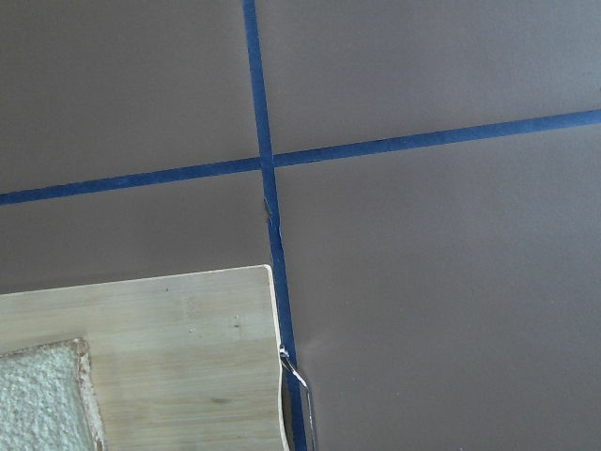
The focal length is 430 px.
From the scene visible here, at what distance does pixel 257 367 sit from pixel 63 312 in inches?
6.38

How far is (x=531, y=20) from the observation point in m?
0.330

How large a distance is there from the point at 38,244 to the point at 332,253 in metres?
0.245

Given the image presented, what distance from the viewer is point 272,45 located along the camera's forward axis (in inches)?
13.69

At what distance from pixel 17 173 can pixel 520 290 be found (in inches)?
16.45

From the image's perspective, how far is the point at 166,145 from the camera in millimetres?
355

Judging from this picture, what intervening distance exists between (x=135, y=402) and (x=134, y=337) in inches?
1.98

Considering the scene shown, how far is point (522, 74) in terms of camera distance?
0.330 metres

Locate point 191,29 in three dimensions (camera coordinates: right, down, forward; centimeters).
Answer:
(-9.0, -15.9, 35.5)

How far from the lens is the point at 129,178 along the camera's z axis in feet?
1.171

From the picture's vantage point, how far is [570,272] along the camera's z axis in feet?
1.064

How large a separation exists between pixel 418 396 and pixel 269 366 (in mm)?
117

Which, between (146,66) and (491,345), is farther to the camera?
(146,66)

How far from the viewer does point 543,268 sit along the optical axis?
326mm

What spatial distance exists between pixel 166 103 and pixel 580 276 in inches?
13.74

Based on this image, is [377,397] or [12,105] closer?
[377,397]

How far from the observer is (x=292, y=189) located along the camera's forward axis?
0.344 meters

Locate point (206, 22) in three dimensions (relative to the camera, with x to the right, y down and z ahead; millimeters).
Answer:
(-78, -165, 354)

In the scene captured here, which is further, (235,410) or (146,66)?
(146,66)

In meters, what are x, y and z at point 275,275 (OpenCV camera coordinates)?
(-0.021, 0.041, 0.343)

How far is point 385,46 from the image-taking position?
0.339 m
